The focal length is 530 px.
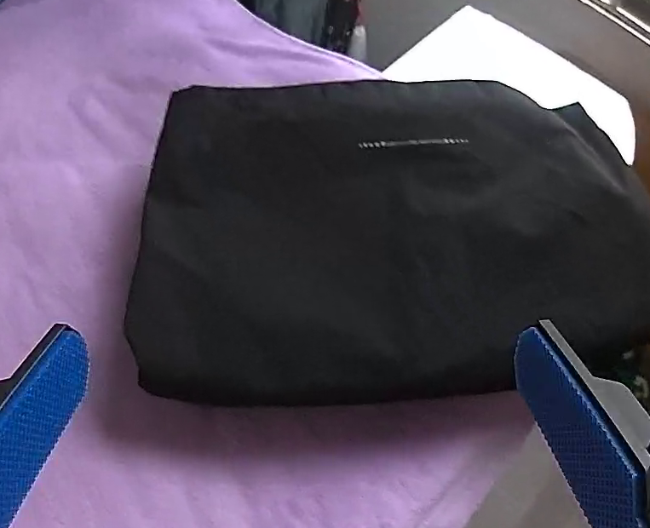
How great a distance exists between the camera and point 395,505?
1.601 ft

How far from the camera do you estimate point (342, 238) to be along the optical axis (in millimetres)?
510

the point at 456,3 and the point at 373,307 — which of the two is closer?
the point at 373,307

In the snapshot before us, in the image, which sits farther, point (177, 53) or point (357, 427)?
point (177, 53)

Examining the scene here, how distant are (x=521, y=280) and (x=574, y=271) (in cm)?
6.3

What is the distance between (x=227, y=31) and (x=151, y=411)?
58.0cm

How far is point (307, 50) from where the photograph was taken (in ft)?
2.45

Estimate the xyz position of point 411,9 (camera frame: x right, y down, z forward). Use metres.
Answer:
(0.213, -0.595, 1.135)

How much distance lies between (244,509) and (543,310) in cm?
34.3

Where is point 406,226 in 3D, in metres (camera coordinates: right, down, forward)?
(0.080, -0.036, 0.515)

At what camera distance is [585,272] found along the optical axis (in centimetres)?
49.9

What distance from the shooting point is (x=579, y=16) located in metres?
0.89

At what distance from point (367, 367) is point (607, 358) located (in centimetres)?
26.5

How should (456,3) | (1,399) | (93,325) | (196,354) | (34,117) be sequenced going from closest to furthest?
1. (1,399)
2. (196,354)
3. (93,325)
4. (34,117)
5. (456,3)

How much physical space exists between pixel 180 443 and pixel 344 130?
366 mm

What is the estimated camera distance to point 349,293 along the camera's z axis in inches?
19.15

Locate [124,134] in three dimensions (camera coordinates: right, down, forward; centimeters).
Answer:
(-27.1, -17.1, 66.3)

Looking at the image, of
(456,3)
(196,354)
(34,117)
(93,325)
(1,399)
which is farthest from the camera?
(456,3)

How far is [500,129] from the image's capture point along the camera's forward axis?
56.7 centimetres

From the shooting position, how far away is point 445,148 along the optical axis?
55.0 centimetres

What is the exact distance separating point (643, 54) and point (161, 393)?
3.316 feet

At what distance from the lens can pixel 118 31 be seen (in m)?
0.75

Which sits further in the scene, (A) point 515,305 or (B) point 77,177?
(B) point 77,177
